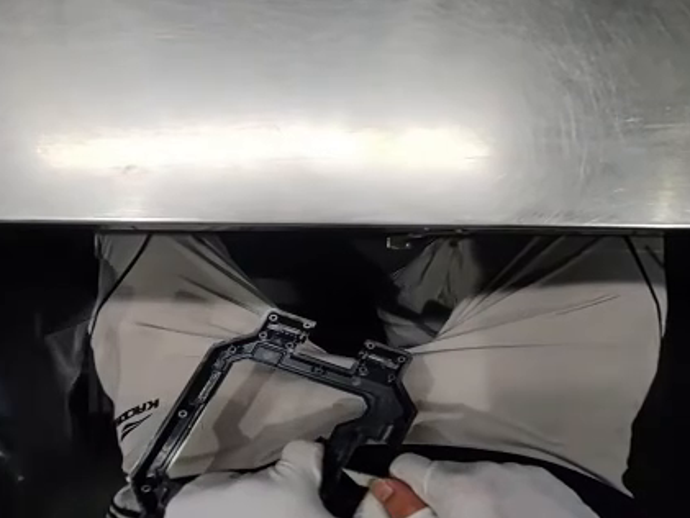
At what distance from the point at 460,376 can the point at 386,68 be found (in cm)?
28.8

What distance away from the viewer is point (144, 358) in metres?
0.438

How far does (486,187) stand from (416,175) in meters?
0.034

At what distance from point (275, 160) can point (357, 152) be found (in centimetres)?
3.8

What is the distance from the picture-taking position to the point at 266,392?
16.39 inches

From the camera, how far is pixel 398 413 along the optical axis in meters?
0.331

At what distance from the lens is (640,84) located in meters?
0.254

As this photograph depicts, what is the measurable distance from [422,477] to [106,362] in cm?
30.2

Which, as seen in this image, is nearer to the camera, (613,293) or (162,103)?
(162,103)

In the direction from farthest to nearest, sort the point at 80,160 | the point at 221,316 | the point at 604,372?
the point at 221,316 > the point at 604,372 > the point at 80,160

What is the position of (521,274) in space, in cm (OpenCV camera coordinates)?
(13.9, 1.7, 41.7)

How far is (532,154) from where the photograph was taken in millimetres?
252

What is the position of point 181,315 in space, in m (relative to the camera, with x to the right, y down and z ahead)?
(-0.139, 0.064, 0.456)

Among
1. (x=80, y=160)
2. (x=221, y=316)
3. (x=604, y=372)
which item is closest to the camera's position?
(x=80, y=160)

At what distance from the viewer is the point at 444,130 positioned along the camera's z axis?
0.251m

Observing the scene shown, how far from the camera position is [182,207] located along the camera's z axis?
24.7 centimetres

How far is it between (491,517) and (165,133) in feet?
0.955

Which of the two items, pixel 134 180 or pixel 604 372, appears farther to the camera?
pixel 604 372

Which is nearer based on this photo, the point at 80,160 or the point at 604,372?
the point at 80,160

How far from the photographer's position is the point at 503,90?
0.252 m

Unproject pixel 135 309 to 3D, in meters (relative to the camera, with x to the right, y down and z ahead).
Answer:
(-0.178, 0.057, 0.459)

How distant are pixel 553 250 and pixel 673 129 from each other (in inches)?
6.41

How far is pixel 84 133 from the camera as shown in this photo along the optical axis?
0.801 ft
